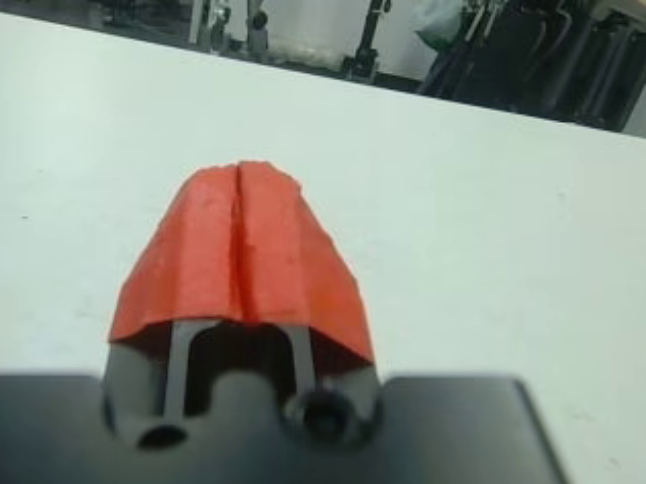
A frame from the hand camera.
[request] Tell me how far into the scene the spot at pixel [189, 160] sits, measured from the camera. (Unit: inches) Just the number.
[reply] 15.5
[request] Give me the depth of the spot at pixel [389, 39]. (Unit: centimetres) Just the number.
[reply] 298.2
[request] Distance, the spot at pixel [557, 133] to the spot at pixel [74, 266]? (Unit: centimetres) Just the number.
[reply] 49.5
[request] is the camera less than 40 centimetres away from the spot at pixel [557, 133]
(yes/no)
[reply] no
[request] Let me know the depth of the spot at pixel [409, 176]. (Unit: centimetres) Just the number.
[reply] 44.7
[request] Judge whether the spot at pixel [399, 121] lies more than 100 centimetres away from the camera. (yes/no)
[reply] no
